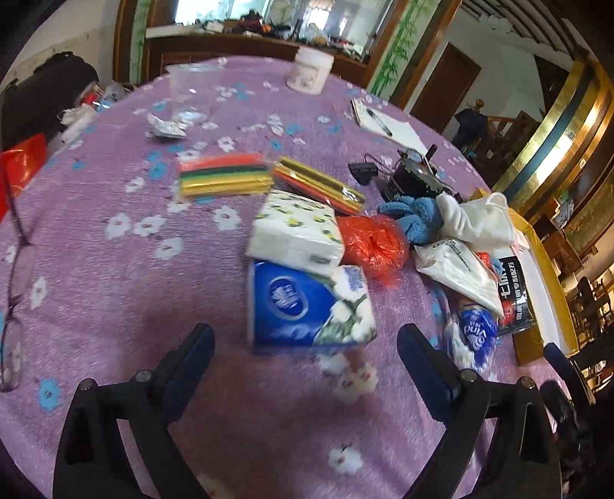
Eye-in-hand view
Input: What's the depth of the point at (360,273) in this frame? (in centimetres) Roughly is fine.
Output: 15 cm
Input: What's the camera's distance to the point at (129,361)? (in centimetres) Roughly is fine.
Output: 10 cm
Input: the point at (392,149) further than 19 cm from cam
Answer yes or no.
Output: yes
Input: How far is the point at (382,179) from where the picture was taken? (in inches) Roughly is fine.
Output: 11 in
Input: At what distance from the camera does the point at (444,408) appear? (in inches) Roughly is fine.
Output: 2 in
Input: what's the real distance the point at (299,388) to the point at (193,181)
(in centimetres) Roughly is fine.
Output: 17 cm
